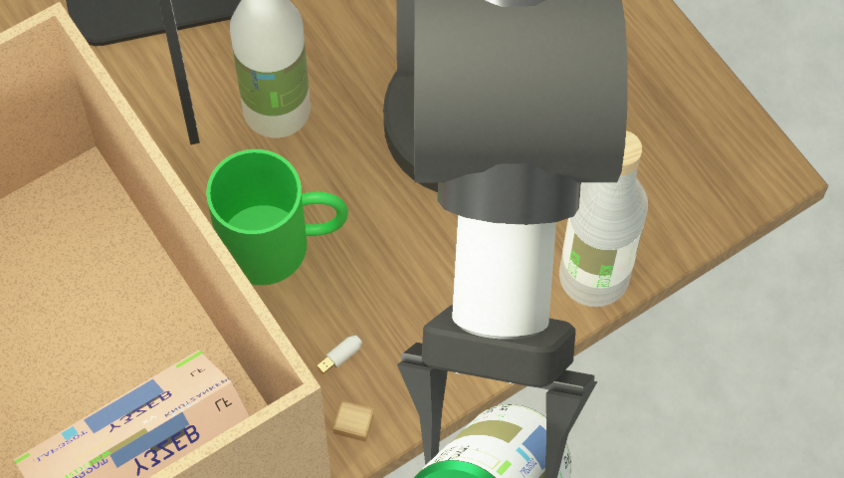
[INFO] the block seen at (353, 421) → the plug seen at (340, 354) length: 6 cm.
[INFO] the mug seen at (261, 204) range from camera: 167 cm.
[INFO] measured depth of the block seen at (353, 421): 158 cm.
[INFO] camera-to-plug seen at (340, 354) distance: 161 cm.
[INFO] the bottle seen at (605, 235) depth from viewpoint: 151 cm.
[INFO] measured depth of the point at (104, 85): 147 cm.
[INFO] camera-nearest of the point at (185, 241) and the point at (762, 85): The point at (185, 241).
